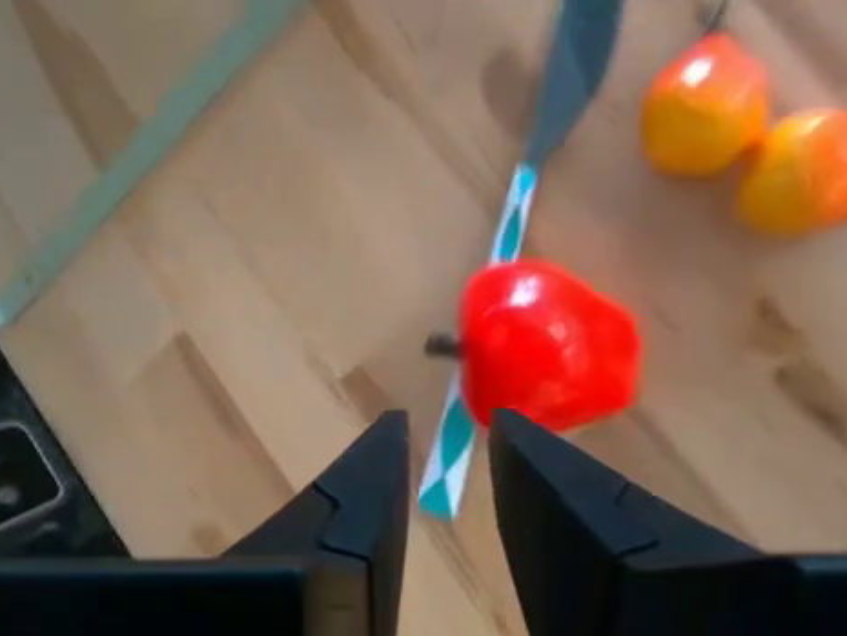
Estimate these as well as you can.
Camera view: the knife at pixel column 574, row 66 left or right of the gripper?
Right

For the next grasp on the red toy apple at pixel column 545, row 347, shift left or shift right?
Right

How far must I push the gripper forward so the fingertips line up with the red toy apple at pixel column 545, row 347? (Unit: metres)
0.063 m

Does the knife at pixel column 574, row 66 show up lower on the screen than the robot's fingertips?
No

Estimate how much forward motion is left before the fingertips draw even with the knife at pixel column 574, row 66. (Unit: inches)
4.1 in

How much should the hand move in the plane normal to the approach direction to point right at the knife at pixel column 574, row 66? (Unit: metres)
Right: 0.043 m, up: 0.068 m

